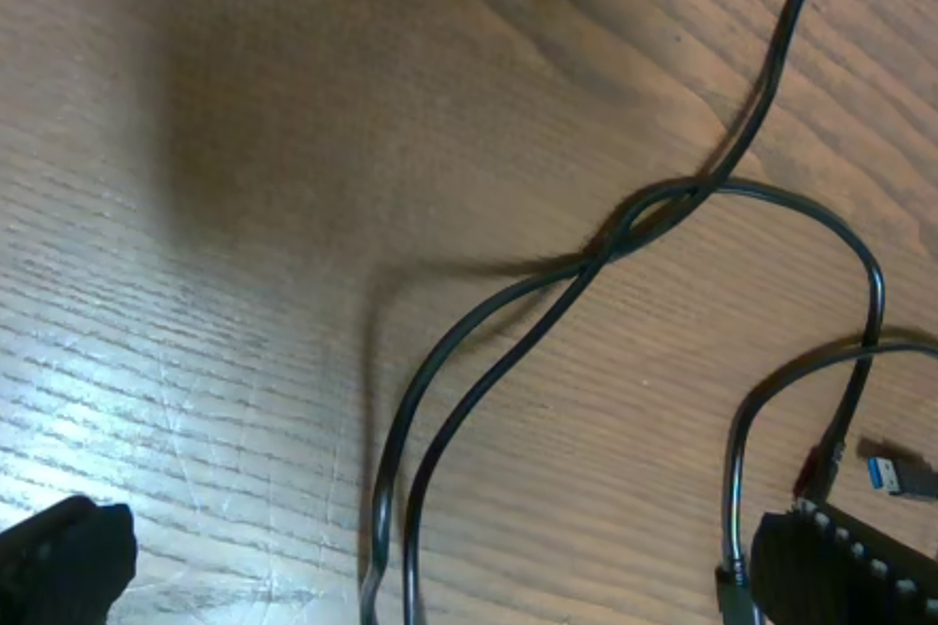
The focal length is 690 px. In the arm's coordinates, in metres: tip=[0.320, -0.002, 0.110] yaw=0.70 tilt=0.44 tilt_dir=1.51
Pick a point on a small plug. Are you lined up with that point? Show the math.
Small plug: pixel (743, 621)
Where the gripper would land: (320, 351)
Error right in the image: about 0.159 m
Error up in the image: about -0.116 m
Image right, in the arm's axes = (cos(yaw), sin(yaw)) = (cos(0.70), sin(0.70)) = (0.765, 0.644)
Image up, in the arm's axes = (-sin(yaw), cos(yaw)) = (-0.644, 0.765)
Move = error right * image right + error up * image up = 0.159 * (0.765, 0.644) + (-0.116) * (-0.644, 0.765) = (0.196, 0.014) m
Goal = tip + move = (0.320, -0.002) + (0.196, 0.014) = (0.516, 0.012) m
Length of the move = sqrt(0.196^2 + 0.014^2) = 0.196 m
Lined up (within 0.02 m)? 0.196 >= 0.02, so no
